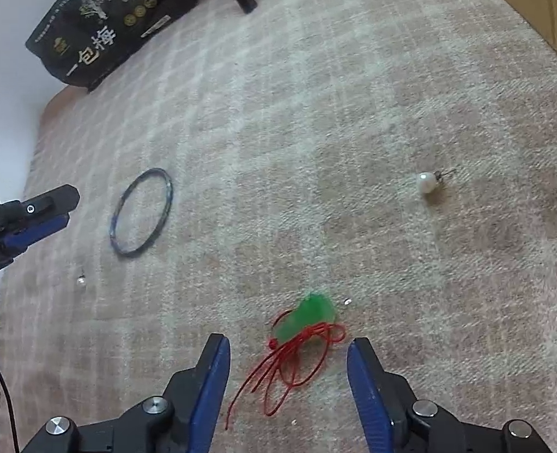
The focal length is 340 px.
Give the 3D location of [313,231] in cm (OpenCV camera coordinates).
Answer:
(1.6, 0.2, 15.5)

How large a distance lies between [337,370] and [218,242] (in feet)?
0.309

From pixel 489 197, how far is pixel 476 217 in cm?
1.1

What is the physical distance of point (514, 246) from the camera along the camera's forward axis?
107 millimetres

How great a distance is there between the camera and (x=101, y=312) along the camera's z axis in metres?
0.223

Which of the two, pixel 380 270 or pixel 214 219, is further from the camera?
pixel 214 219

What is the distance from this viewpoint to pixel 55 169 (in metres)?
0.395

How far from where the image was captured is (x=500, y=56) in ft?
0.434

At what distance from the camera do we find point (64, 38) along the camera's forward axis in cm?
35.8

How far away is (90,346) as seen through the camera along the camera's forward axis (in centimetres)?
22.0

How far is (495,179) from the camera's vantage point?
119 millimetres

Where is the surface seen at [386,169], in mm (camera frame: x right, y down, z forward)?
(49, -26, 147)

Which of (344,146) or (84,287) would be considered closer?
(344,146)

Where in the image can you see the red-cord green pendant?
[308, 316]

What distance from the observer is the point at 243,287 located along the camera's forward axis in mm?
164

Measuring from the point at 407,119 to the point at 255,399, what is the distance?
151 millimetres

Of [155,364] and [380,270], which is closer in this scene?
[380,270]

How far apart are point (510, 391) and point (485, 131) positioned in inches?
4.31
